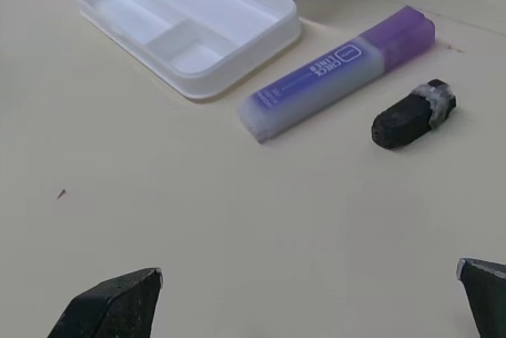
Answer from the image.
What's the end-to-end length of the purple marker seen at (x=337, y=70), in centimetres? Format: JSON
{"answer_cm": 11.5}

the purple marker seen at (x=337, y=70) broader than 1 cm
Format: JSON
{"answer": true}

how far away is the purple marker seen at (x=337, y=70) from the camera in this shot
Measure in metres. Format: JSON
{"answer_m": 0.226}

